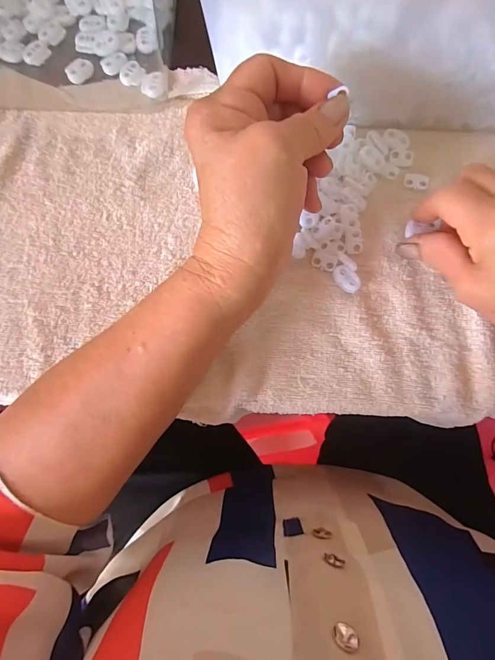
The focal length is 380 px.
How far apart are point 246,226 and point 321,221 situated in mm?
115

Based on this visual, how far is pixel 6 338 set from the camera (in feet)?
0.884

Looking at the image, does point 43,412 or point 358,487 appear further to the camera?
point 358,487

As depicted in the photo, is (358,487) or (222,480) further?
(222,480)

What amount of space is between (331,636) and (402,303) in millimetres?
204

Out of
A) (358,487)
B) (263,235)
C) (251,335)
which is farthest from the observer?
(358,487)

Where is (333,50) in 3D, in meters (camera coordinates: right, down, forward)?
(0.054, -0.177, 0.238)

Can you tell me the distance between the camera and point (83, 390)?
0.668 feet

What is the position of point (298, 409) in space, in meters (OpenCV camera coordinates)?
(0.036, 0.055, 0.262)

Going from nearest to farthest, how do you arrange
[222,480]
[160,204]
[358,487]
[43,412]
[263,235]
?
[263,235], [43,412], [160,204], [358,487], [222,480]

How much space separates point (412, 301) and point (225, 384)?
0.147 metres

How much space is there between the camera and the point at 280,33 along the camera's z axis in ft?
0.800

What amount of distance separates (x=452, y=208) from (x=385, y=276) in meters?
0.068

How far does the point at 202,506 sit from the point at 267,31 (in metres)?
0.357

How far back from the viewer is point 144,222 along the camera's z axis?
0.950 ft

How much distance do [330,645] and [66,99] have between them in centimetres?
41.0

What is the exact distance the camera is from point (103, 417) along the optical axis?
20.3 cm

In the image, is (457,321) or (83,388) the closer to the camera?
(83,388)

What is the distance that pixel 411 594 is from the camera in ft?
0.650

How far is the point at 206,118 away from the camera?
0.587ft

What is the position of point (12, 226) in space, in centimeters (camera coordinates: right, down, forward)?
(-18.1, -8.0, 29.0)

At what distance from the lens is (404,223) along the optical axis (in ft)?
0.930

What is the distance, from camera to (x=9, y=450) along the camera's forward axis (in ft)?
0.676
